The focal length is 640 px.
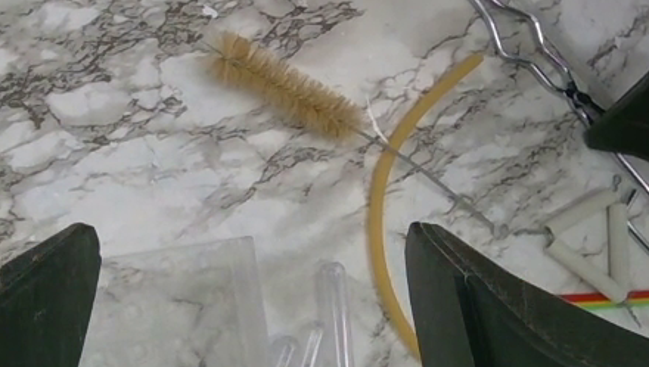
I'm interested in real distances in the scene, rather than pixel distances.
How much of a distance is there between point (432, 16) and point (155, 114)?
181 millimetres

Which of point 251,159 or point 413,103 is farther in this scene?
point 413,103

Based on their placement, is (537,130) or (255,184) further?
(537,130)

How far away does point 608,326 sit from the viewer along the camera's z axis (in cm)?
9.1

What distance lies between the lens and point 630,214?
423 millimetres

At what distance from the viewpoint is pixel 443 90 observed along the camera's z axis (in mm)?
386

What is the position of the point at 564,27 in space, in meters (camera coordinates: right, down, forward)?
(0.158, -0.104, 0.428)

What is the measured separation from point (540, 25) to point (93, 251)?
360mm

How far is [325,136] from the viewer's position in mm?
360

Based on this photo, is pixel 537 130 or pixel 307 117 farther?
pixel 537 130

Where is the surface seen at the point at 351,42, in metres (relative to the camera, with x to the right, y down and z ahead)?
(0.015, -0.083, 0.374)

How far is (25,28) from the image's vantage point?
0.31m

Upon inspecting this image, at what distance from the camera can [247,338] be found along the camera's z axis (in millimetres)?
329

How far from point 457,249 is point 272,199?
22.6 cm

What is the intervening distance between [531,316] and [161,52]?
283mm

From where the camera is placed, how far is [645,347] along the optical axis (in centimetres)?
8.2

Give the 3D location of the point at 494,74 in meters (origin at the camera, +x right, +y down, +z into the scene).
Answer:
(0.106, -0.069, 0.404)

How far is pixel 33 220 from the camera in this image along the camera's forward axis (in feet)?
0.99

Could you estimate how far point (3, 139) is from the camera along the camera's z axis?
0.30m

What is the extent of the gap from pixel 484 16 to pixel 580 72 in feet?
0.25

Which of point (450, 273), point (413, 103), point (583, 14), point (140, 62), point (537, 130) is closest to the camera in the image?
point (450, 273)

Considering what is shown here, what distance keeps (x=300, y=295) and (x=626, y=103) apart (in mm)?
214

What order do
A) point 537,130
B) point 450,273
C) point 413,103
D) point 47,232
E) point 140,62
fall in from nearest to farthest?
point 450,273
point 47,232
point 140,62
point 413,103
point 537,130
